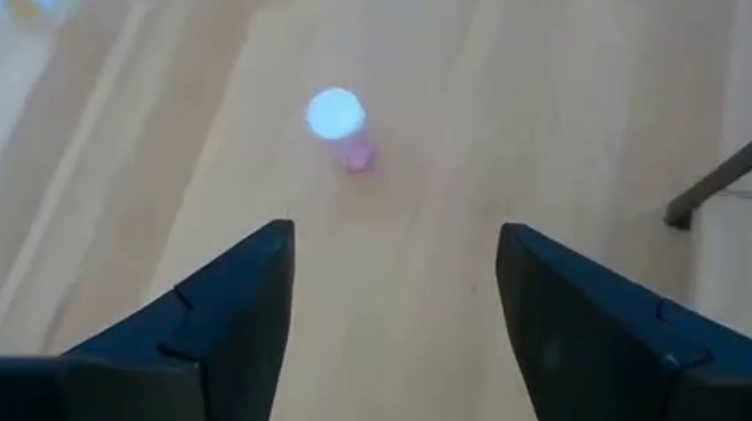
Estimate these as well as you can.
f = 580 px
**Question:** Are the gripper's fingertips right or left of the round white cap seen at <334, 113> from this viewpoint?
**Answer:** right

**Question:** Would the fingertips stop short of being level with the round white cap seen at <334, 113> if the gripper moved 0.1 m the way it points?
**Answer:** yes

